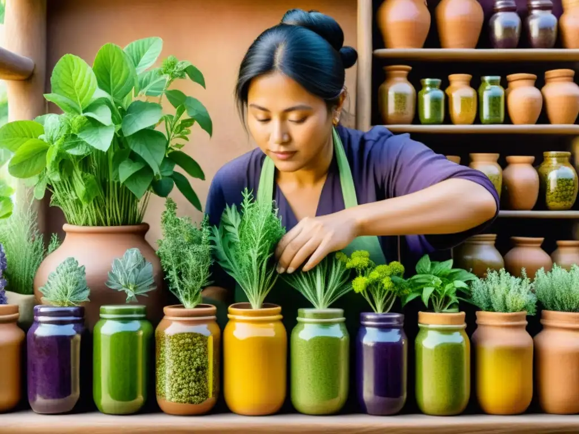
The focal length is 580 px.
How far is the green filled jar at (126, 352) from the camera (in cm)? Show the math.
Edges: (124, 304), (121, 414)
Physical span ≈ 18.9 cm
Apparent span = sqrt((124 - 121)^2 + (414 - 304)^2) = 110 px
Distance = focal length * physical span / apparent span = 580 * 18.9 / 110 = 99.7 cm
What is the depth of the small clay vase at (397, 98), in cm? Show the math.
Edges: (397, 65), (397, 124)
Physical span ≈ 23.1 cm
Apparent span = 124 - 65 = 59 px
Distance = focal length * physical span / apparent span = 580 * 23.1 / 59 = 227.1 cm
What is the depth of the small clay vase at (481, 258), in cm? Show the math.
Edges: (453, 258), (503, 258)
Physical span ≈ 17.9 cm
Apparent span = 503 - 453 = 50 px
Distance = focal length * physical span / apparent span = 580 * 17.9 / 50 = 207.6 cm
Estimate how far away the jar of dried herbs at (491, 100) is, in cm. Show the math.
Edges: (491, 75), (492, 124)
Physical span ≈ 19.3 cm
Apparent span = sqrt((492 - 491)^2 + (124 - 75)^2) = 49 px
Distance = focal length * physical span / apparent span = 580 * 19.3 / 49 = 228.4 cm
